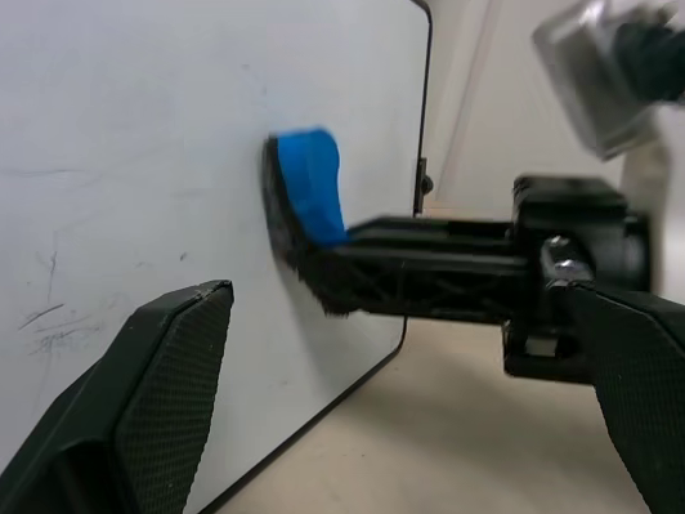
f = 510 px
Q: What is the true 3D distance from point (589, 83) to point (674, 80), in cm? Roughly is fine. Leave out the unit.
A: 2
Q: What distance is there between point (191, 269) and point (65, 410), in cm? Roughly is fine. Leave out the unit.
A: 9
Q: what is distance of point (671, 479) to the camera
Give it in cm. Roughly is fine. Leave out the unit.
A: 7
